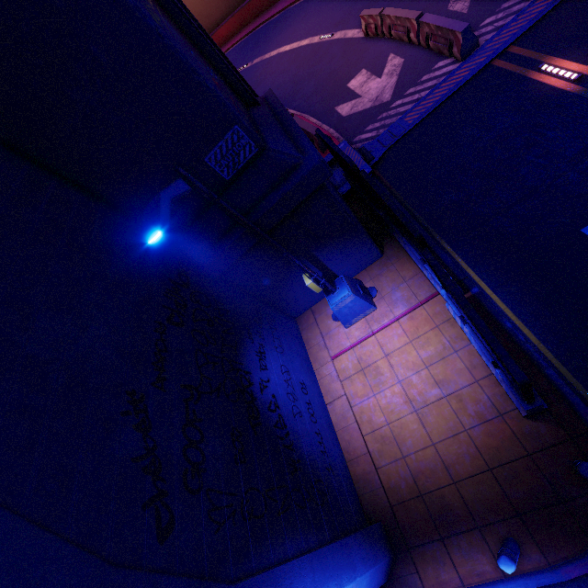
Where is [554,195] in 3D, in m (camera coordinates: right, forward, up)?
(5.88, 6.63, 2.23)

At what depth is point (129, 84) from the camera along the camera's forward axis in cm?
454

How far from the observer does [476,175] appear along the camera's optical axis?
796cm

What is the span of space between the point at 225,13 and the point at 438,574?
39717 millimetres

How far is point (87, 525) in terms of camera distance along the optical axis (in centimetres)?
282

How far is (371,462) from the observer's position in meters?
6.63

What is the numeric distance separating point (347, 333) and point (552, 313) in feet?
14.5

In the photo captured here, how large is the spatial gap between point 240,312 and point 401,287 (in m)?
4.27

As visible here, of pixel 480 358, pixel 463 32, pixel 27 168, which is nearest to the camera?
pixel 27 168

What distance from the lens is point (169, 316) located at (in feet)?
17.3

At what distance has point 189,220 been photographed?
21.4 ft

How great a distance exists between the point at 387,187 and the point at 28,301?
9.50 metres

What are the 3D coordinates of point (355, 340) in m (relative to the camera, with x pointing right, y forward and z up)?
(1.67, 8.05, -1.27)

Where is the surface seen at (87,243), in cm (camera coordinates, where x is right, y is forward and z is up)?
(-337, 480, 82)

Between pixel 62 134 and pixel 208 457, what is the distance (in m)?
5.57

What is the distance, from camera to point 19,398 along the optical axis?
2.98 metres

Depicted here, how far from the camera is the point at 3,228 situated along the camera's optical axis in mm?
3867

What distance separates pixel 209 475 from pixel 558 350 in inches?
257

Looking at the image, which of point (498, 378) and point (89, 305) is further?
point (498, 378)

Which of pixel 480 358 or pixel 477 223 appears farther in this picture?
pixel 477 223

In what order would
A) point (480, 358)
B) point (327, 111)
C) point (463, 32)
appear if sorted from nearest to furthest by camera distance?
point (480, 358) < point (463, 32) < point (327, 111)

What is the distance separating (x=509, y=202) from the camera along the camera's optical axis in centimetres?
716

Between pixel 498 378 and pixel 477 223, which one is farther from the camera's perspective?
pixel 477 223
